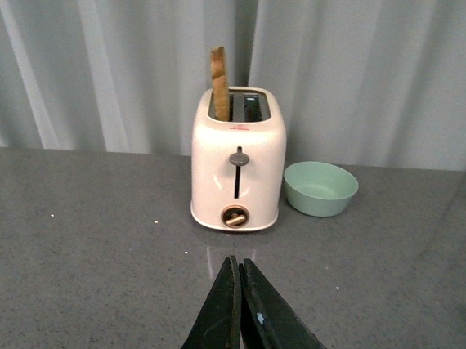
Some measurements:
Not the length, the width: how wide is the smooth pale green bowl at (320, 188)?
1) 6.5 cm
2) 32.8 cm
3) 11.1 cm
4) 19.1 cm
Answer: 3
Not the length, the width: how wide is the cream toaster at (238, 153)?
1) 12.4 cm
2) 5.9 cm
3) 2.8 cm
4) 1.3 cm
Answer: 1
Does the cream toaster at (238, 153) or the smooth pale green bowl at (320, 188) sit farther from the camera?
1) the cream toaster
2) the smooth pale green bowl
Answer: 2
